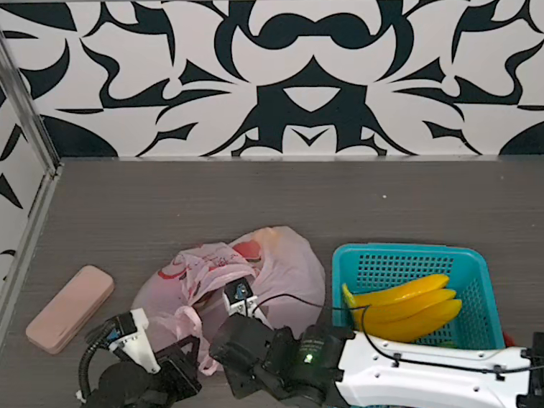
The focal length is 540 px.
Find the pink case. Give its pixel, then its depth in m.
(56, 324), 0.944 m
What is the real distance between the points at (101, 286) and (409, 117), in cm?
74.0
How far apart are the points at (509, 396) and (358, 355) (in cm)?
14.7
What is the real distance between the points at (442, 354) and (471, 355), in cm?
2.7
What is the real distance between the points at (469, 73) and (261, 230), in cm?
54.6
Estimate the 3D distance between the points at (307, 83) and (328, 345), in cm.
67.3
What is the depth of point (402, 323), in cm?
94.8
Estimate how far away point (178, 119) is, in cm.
120.0
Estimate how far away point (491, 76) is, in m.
1.144
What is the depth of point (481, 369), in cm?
49.3
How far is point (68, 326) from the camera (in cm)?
94.3
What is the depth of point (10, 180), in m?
1.120
